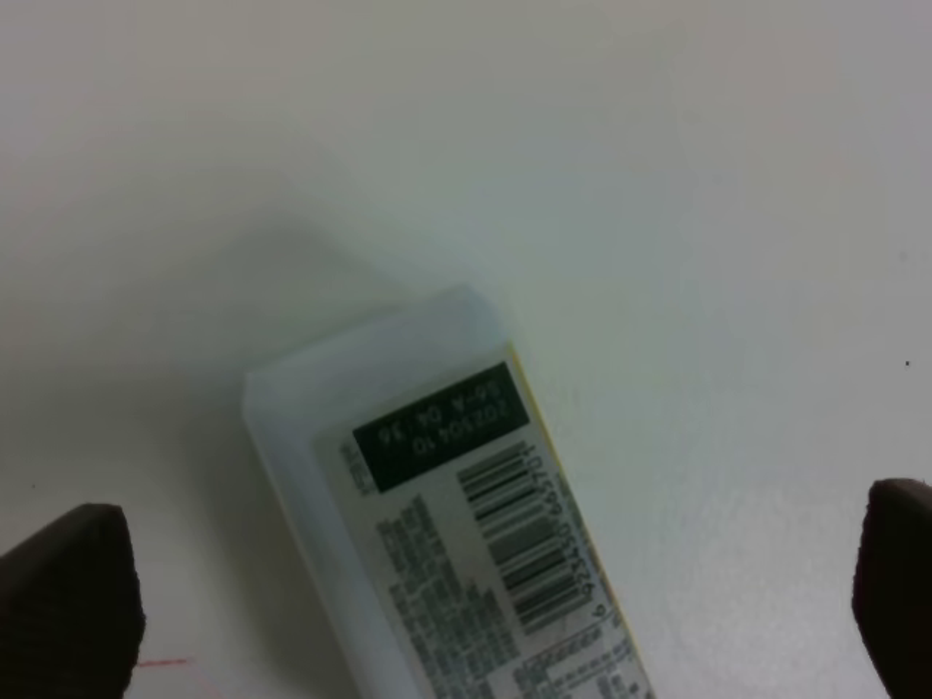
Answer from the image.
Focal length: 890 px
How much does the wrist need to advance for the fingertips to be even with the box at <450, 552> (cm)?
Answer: 0.5cm
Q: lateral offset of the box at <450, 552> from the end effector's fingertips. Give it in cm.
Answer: left: 0.6cm
